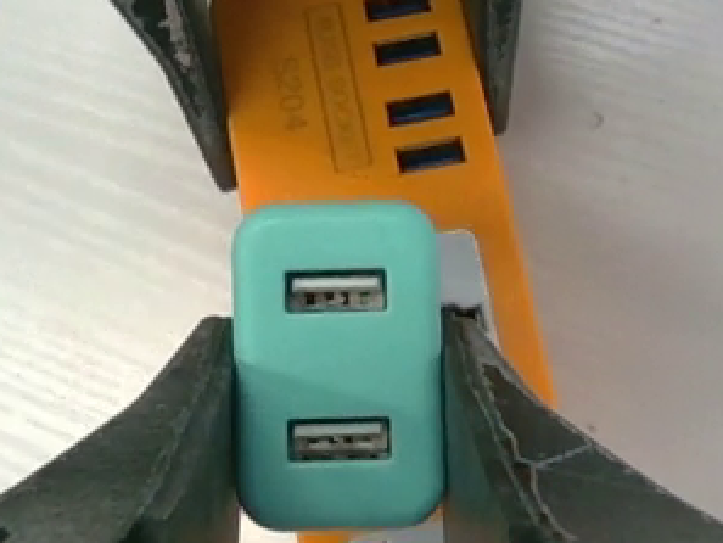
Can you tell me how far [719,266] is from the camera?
0.237 m

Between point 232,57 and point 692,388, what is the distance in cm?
12.4

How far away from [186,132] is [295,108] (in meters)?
0.062

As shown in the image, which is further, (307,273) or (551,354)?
(551,354)

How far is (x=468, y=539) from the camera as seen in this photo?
10.3 centimetres

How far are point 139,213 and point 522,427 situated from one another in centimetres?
17.0

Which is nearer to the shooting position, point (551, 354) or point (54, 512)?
point (54, 512)

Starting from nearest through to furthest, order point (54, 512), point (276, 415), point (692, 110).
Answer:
point (54, 512)
point (276, 415)
point (692, 110)

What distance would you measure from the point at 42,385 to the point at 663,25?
170 mm

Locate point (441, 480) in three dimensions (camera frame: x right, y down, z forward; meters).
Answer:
(0.010, 0.025, 0.127)

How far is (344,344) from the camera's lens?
0.126m

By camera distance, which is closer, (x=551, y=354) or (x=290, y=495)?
(x=290, y=495)

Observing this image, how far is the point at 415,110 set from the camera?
0.664ft

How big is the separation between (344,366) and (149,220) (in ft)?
0.452

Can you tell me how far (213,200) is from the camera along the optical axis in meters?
0.252

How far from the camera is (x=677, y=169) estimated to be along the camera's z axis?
240 millimetres

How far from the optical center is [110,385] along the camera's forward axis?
0.251m

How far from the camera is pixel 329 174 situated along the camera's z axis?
196 millimetres

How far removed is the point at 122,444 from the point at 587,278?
0.161 metres

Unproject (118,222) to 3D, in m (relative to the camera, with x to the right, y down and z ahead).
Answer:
(-0.059, -0.012, 0.254)

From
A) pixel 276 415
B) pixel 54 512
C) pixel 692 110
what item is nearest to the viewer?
pixel 54 512

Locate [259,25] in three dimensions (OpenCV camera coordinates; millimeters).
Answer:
(-20, -48, 202)

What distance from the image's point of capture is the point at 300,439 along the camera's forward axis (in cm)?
12.6
